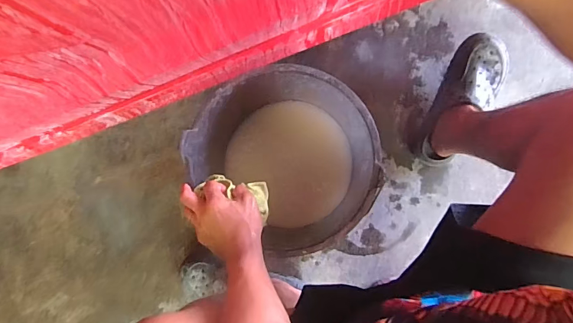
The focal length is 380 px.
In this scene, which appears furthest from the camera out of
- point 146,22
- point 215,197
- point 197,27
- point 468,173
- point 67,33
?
point 468,173

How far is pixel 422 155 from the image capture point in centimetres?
87.1

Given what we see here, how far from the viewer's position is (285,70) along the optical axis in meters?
0.606

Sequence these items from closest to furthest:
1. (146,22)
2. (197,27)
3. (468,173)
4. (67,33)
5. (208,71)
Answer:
(67,33) < (146,22) < (197,27) < (208,71) < (468,173)

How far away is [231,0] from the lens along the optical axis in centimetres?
46.2

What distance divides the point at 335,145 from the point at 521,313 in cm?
56.6

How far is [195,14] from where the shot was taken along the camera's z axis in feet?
1.531

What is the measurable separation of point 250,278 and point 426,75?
639 millimetres

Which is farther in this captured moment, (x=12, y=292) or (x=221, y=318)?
(x=12, y=292)

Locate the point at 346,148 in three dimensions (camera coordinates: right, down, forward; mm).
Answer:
(127, -28, 800)

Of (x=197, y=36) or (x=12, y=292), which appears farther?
(x=12, y=292)

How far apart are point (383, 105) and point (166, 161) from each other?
52.8cm

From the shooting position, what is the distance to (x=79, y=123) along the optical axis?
0.655 meters

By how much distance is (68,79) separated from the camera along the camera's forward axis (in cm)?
50.4

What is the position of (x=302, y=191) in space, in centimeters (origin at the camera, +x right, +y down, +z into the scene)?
(3.7, 7.0, 86.9)

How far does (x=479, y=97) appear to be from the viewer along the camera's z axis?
0.770m

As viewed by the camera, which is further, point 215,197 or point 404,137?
point 404,137

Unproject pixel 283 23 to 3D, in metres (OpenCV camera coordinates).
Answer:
(-0.004, -0.202, 0.554)

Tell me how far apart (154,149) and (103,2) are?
1.850 feet

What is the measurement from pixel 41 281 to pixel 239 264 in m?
0.675

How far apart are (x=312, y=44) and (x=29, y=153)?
565 mm

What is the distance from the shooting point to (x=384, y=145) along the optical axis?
2.854ft

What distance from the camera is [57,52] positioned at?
1.421ft
